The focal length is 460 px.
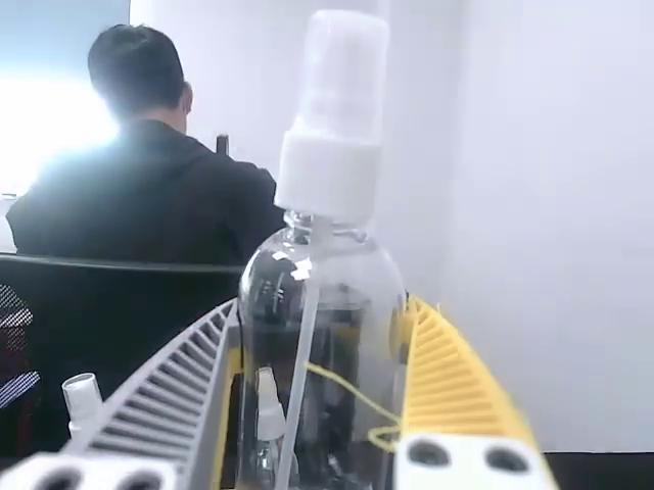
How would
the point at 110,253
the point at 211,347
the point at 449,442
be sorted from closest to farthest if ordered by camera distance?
the point at 449,442 → the point at 211,347 → the point at 110,253

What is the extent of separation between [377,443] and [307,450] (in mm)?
18

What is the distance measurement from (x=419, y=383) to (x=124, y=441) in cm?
5.7

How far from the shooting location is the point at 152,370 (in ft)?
0.32

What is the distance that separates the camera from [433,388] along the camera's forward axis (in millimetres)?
94

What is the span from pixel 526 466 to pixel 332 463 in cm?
5.9

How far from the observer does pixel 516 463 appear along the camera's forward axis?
0.244 ft

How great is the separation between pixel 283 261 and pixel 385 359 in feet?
0.12

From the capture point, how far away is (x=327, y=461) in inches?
4.67

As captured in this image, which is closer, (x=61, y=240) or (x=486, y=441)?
(x=486, y=441)

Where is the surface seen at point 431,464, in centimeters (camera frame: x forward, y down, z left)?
(7.5, 3.6, -1.7)

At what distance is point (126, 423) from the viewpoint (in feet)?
0.28

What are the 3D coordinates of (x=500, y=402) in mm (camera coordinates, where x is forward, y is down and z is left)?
(88, 30, -33)

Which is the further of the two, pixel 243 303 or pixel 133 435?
pixel 243 303

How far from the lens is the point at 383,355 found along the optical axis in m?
0.12

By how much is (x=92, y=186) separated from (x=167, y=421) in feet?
2.63

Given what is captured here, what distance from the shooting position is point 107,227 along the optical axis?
0.78m

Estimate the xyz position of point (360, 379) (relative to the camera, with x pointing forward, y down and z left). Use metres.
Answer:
(0.116, 0.034, -0.008)

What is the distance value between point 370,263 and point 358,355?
0.90 inches

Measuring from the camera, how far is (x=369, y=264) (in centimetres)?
11.4

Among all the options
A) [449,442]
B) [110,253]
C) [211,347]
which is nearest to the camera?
[449,442]

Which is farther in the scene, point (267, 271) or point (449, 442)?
point (267, 271)

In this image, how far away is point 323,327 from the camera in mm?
112
